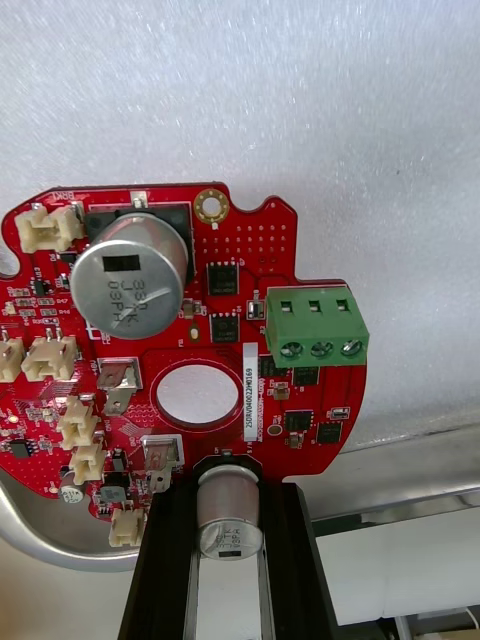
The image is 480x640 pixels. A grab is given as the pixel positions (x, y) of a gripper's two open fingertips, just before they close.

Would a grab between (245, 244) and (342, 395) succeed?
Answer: Yes

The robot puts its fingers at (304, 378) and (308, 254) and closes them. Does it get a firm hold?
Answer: Yes

